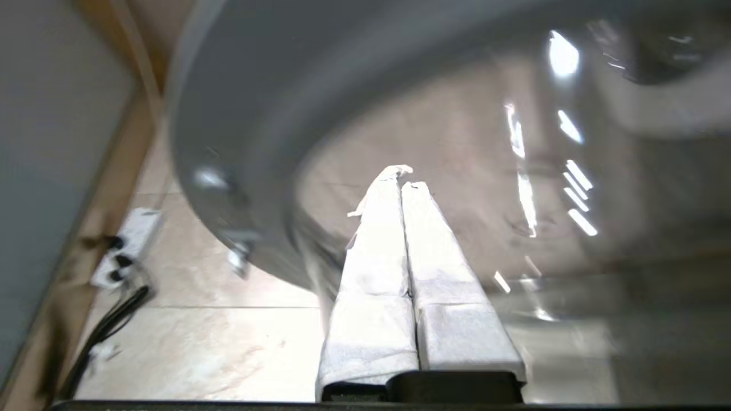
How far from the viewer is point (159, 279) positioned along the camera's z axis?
1018 millimetres

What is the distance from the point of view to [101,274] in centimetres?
105.6

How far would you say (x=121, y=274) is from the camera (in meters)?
1.062

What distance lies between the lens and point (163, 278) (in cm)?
102.0
